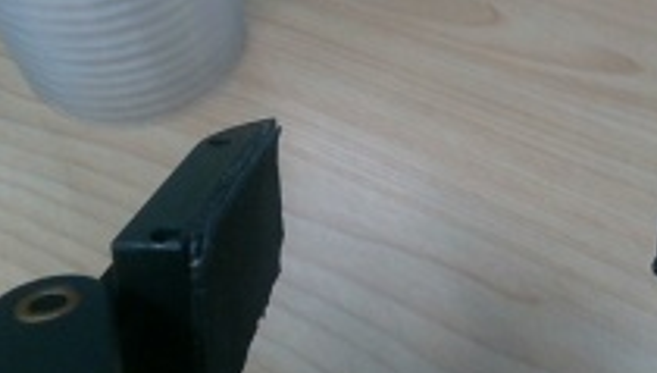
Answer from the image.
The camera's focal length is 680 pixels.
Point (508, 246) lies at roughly 184 millimetres from the camera.
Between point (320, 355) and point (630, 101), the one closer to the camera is point (320, 355).
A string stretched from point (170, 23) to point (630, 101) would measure 142 millimetres.
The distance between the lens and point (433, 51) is 224 millimetres.
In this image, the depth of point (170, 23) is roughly 187 millimetres.
